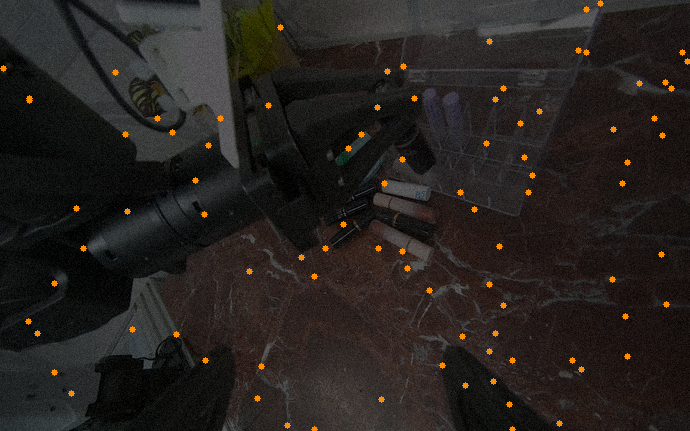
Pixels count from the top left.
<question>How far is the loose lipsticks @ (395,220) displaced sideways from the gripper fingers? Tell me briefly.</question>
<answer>Looks like 7.8 centimeters right.</answer>
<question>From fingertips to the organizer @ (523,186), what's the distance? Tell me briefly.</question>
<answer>approx 30.0 centimeters</answer>
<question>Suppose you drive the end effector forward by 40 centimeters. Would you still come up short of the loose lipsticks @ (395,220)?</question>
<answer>no</answer>
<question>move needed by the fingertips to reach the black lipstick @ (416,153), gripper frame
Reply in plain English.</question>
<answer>5.6 centimeters right, 4.7 centimeters up and 11.5 centimeters forward, relative to the hand.</answer>
